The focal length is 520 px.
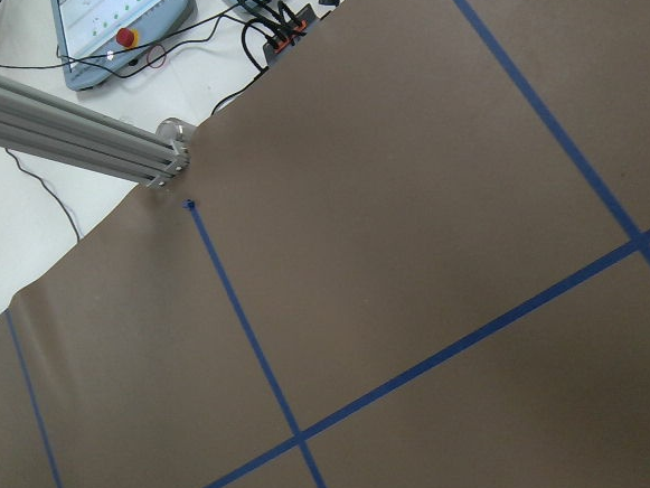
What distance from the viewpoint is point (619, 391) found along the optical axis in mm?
437

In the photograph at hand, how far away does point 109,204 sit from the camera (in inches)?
35.77

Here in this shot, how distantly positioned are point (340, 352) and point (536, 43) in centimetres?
37.0

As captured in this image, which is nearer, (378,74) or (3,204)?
(378,74)

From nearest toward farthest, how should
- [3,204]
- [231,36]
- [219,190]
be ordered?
[219,190] → [231,36] → [3,204]

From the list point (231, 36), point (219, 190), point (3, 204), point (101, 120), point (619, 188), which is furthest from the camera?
point (3, 204)

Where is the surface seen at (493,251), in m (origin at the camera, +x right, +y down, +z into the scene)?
(0.164, 0.007, 0.498)

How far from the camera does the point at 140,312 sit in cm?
70.7

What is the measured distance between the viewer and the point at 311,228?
59.5 centimetres

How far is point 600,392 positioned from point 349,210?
11.80 inches

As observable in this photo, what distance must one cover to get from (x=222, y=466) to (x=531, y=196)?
467 mm

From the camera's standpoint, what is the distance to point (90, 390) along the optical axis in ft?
2.423

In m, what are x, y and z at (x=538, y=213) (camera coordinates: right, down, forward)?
(0.201, -0.029, 0.482)

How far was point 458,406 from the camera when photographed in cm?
49.9

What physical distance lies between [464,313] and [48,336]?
0.629 metres

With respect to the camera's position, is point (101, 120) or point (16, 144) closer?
point (16, 144)

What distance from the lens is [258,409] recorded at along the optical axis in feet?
1.983

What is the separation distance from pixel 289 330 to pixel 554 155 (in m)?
0.335

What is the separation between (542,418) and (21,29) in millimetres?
1202

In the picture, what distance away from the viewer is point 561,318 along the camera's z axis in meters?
0.464

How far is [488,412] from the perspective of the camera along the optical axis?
0.485 m

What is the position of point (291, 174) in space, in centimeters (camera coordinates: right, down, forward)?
(-4.0, -8.3, 61.5)

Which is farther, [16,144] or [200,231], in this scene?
[200,231]
